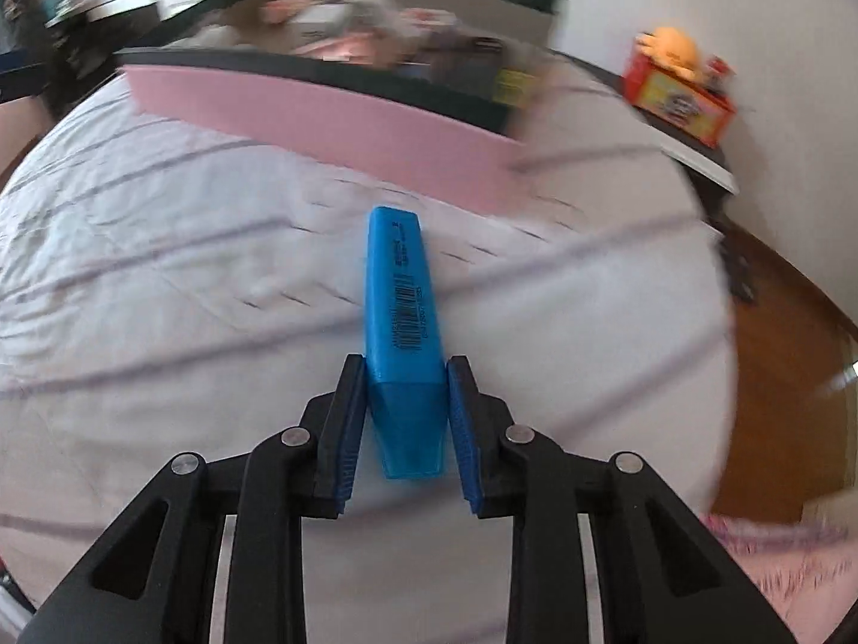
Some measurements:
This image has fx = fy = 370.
I'm about to grab the blue highlighter at pixel (401, 297). How wide is it? 0.024 metres
At what distance from the camera does the box at pixel (322, 117) appear? 0.152 metres
